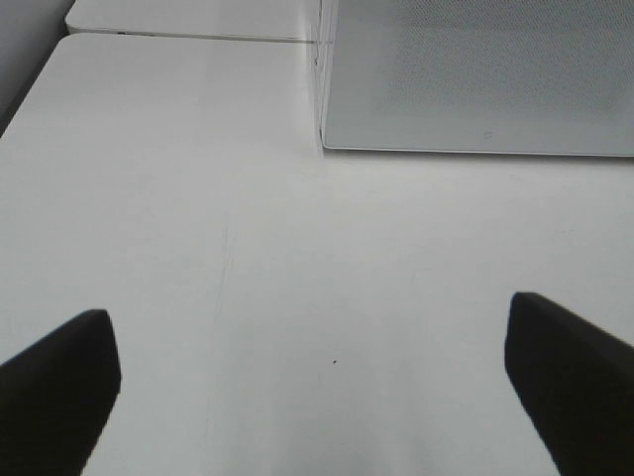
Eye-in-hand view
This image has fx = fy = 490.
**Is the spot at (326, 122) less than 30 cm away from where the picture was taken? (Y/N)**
N

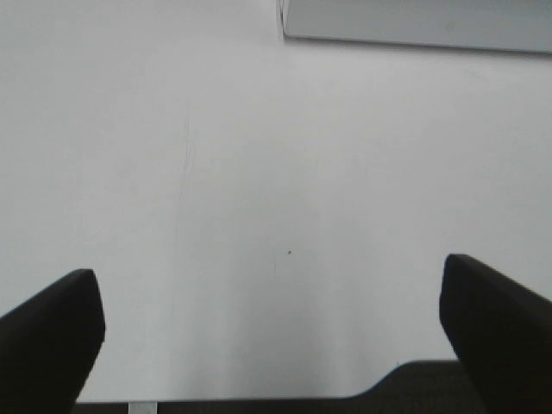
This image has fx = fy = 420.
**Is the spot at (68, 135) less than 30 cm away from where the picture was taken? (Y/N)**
N

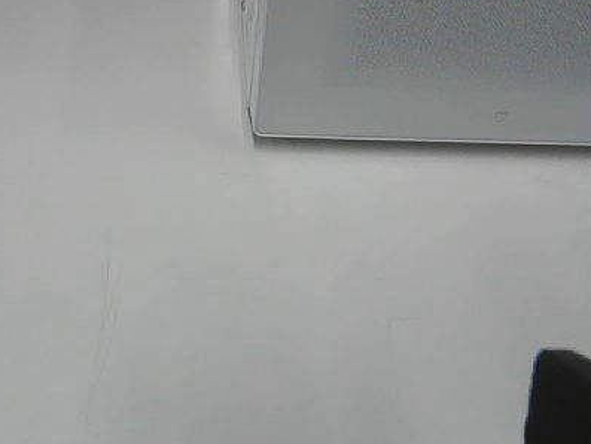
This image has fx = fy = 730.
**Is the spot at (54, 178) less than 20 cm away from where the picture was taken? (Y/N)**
N

